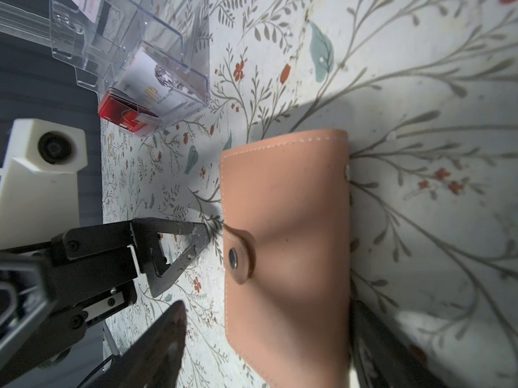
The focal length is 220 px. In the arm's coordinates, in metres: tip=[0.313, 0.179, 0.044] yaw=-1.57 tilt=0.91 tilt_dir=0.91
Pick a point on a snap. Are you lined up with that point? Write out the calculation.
Snap: at (233, 259)
Spot straight below the gripper: (269, 312)
Error right in the image ~ -0.020 m
Error up in the image ~ 0.019 m
Image right, in the arm's axes = (cos(yaw), sin(yaw)) = (cos(-1.57), sin(-1.57)) = (0.001, -1.000)
Image up, in the arm's axes = (-sin(yaw), cos(yaw)) = (1.000, 0.001)
Move = error right * image right + error up * image up = -0.020 * (0.001, -1.000) + 0.019 * (1.000, 0.001) = (0.019, 0.020) m
Target = tip + move = (0.313, 0.179) + (0.019, 0.020) = (0.332, 0.199) m
Distance to move = sqrt(0.019**2 + 0.020**2) = 0.028 m
Lined up (within 0.02 m)? 0.028 >= 0.02, so no
